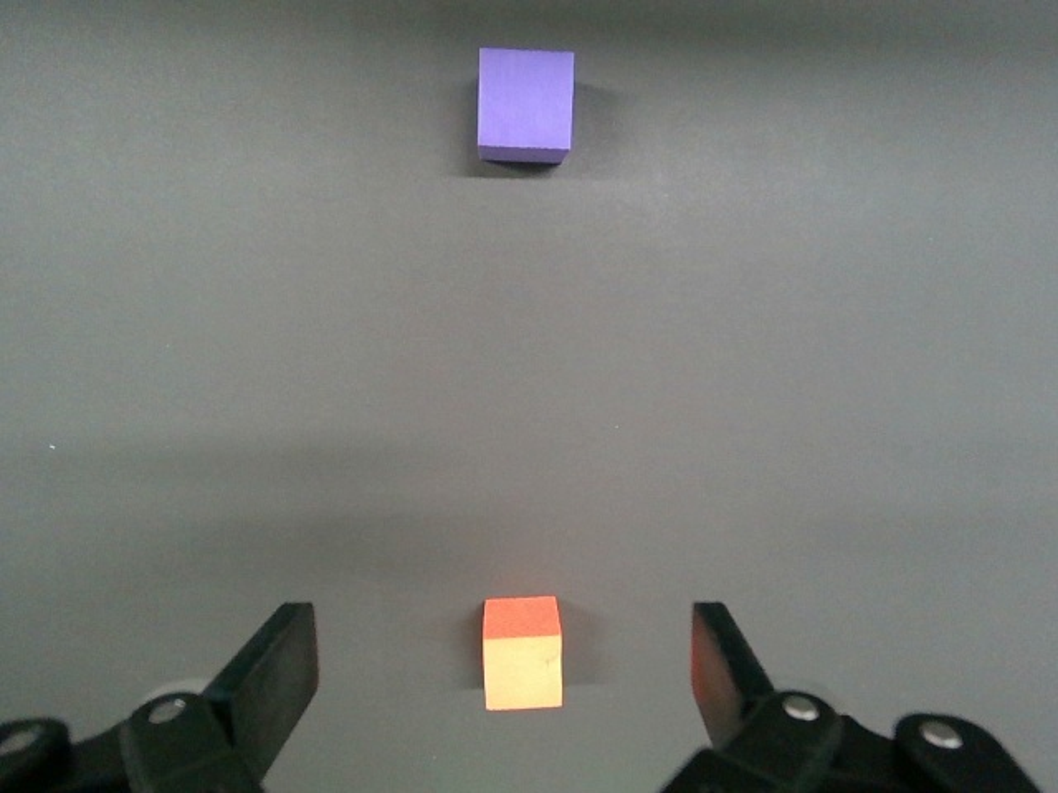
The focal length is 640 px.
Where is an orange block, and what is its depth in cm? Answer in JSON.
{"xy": [524, 650], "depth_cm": 48.9}
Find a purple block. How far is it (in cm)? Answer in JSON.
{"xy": [528, 103], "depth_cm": 41.4}
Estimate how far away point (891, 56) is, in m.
0.474
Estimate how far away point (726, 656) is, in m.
0.122
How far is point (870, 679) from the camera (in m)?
0.578
